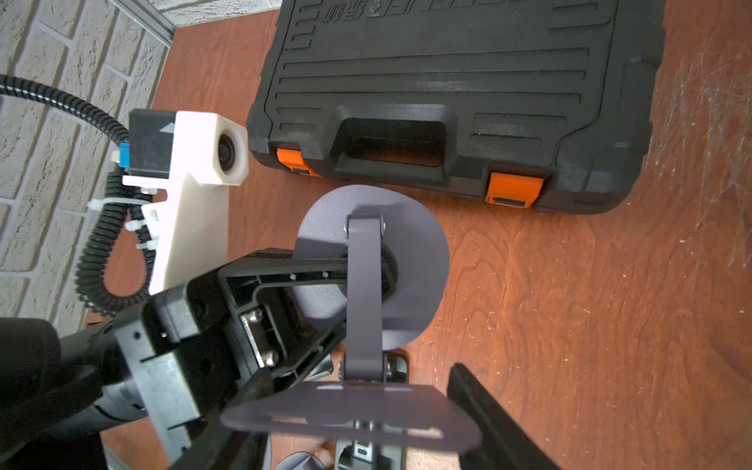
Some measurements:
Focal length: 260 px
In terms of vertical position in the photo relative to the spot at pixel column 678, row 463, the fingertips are further up.
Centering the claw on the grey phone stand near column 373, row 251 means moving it 4 mm to the right and 28 mm up.
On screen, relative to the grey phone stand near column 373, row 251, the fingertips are lower.
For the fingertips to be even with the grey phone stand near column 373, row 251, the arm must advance 39 mm.
